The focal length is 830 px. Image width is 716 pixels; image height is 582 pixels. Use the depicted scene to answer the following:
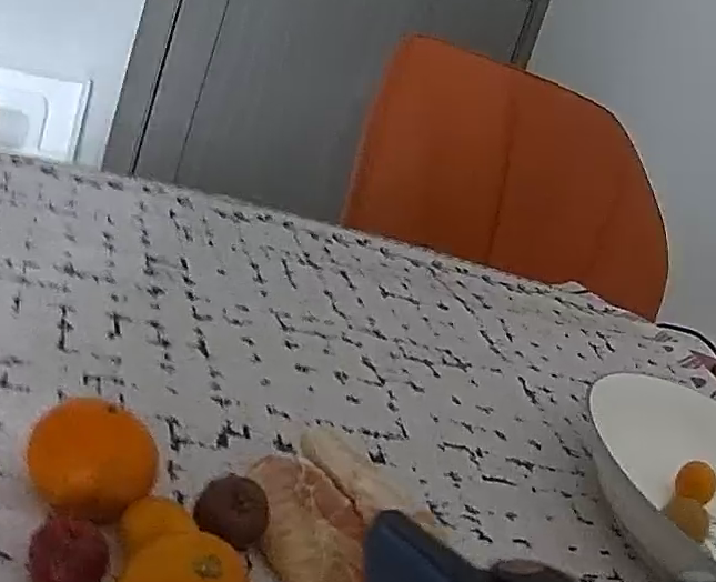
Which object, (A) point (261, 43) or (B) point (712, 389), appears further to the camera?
(A) point (261, 43)

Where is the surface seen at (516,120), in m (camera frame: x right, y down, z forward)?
(0.200, -0.206, 0.990)

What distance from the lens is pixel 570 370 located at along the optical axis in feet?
1.772

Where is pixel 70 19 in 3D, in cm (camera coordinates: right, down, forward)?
(-58.3, -58.2, 160.2)

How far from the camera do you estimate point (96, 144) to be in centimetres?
173.7

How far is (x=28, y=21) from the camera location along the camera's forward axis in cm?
157.7

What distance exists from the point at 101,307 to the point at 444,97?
0.606m

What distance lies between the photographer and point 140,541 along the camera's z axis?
0.776 feet

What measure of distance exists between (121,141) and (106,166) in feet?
0.215

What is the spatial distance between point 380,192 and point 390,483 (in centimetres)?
53.3

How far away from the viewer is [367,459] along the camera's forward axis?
0.352 meters

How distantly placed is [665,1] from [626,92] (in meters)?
0.206

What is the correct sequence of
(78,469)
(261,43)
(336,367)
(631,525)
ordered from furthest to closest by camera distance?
(261,43)
(336,367)
(631,525)
(78,469)

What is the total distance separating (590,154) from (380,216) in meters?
0.355

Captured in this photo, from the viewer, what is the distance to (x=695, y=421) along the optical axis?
47.8 centimetres

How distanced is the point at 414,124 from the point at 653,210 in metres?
0.368

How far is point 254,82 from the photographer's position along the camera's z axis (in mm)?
1783

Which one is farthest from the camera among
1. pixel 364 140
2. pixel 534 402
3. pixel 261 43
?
pixel 261 43

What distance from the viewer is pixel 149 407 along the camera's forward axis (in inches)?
12.46

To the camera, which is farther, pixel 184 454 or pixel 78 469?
pixel 184 454

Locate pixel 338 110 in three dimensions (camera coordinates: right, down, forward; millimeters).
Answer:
(-37, -411, 1870)

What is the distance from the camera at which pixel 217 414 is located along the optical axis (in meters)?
0.332

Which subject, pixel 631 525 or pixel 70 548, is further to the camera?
pixel 631 525
